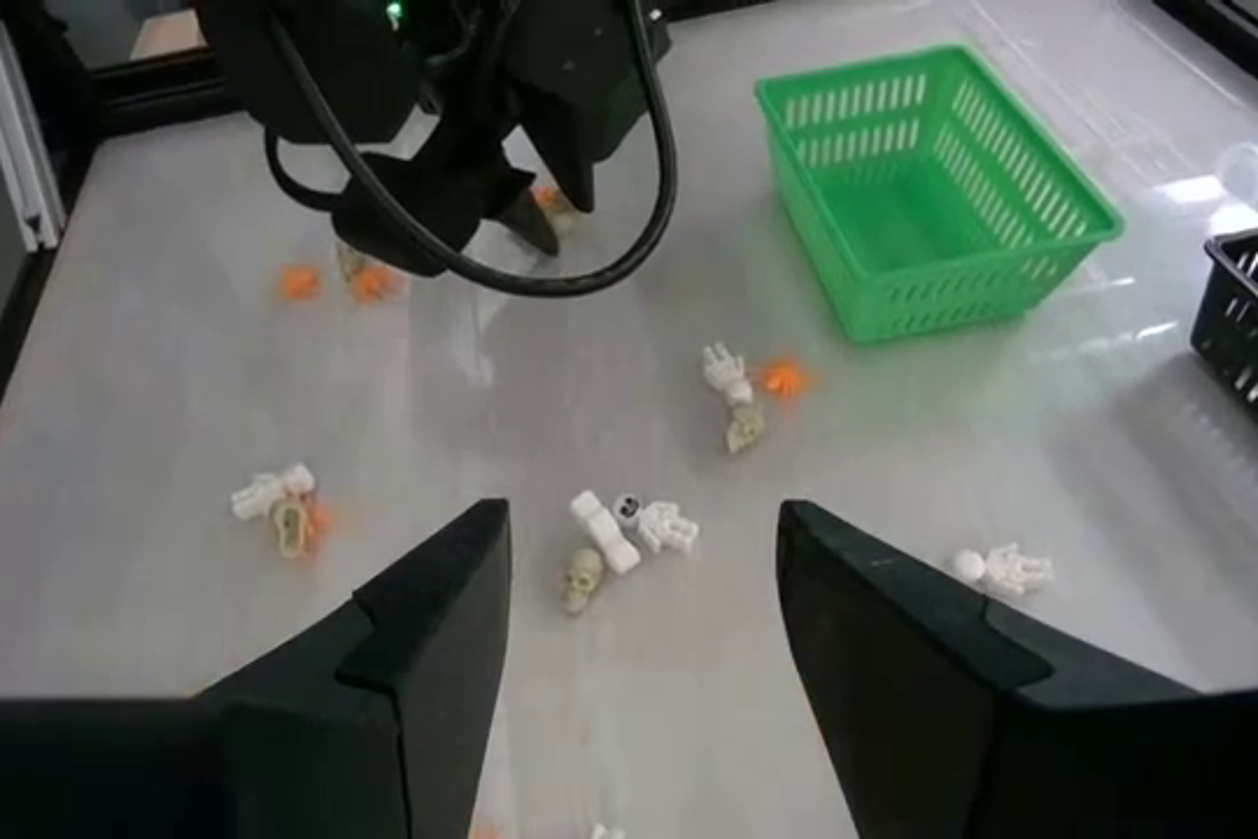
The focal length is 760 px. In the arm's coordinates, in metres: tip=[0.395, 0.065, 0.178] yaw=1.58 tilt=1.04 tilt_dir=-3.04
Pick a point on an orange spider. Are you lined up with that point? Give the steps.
Orange spider: pixel (783, 376)
Where the gripper would land, going straight down: (705, 812)
Error right in the picture ≈ 0.052 m
Error up in the picture ≈ 0.177 m
Picture right, in the arm's axes = (cos(yaw), sin(yaw)) = (cos(1.58), sin(1.58)) = (-0.009, 1.000)
Picture up, in the arm's axes = (-sin(yaw), cos(yaw)) = (-1.000, -0.009)
Move = error right · picture right + error up · picture up = 0.052 · (-0.009, 1.000) + 0.177 · (-1.000, -0.009) = (-0.177, 0.050) m
Target = tip + move = (0.395, 0.065) + (-0.177, 0.050) = (0.218, 0.115) m
Length of the move = √((-0.177)² + 0.050²) = 0.184 m
Lined up (within 0.02 m)? 0.184 ≥ 0.02, so no
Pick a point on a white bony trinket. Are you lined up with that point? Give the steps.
White bony trinket: pixel (623, 558)
Where the gripper would land, going straight down: (705, 812)
Error right in the picture ≈ -0.023 m
Error up in the picture ≈ 0.087 m
Picture right, in the arm's axes = (cos(yaw), sin(yaw)) = (cos(1.58), sin(1.58)) = (-0.009, 1.000)
Picture up, in the arm's axes = (-sin(yaw), cos(yaw)) = (-1.000, -0.009)
Move = error right · picture right + error up · picture up = -0.023 · (-0.009, 1.000) + 0.087 · (-1.000, -0.009) = (-0.087, -0.024) m
Target = tip + move = (0.395, 0.065) + (-0.087, -0.024) = (0.308, 0.041) m
Length of the move = √((-0.087)² + (-0.024)²) = 0.090 m
Lined up (within 0.02 m)? 0.090 ≥ 0.02, so no
